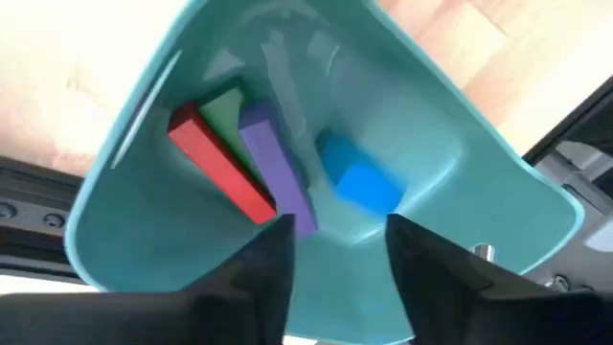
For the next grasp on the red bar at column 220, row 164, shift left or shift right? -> left
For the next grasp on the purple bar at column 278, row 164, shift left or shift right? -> left
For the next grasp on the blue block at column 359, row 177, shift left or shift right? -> right
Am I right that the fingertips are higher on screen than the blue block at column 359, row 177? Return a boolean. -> false
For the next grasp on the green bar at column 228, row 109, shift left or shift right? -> left
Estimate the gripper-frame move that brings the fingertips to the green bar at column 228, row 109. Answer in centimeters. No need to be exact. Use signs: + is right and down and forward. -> -5, -3, 6
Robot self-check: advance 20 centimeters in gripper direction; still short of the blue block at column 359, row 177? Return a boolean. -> false
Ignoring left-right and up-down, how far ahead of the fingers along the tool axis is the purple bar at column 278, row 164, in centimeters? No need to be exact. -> 5
